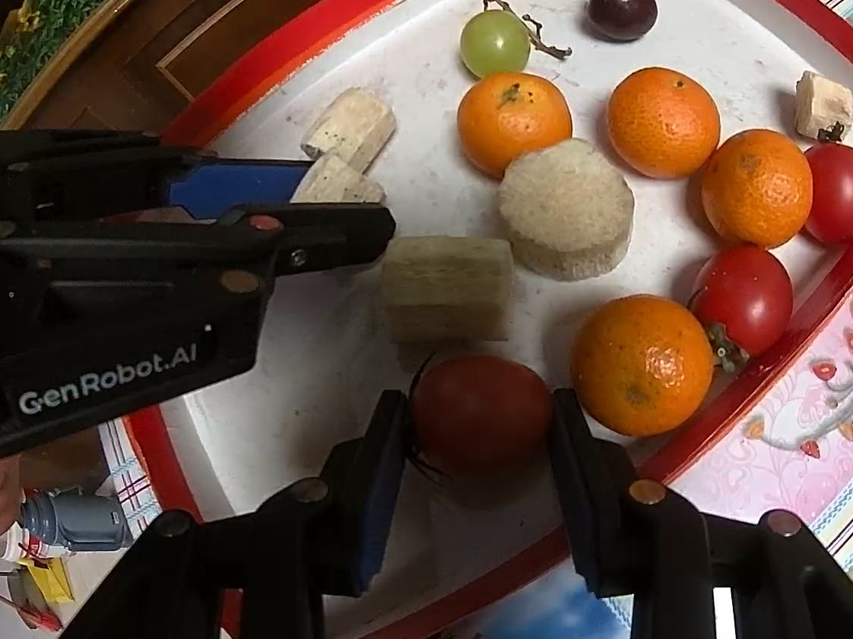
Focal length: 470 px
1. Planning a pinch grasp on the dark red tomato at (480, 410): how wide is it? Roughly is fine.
Best guess: 3 centimetres.
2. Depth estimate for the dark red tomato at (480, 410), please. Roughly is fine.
I'd estimate 10 centimetres.
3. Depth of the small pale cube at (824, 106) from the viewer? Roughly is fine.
About 11 centimetres from the camera.
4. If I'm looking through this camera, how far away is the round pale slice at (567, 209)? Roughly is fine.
Its depth is about 11 centimetres.
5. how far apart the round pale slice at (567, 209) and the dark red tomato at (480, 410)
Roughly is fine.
Best guess: 5 centimetres.
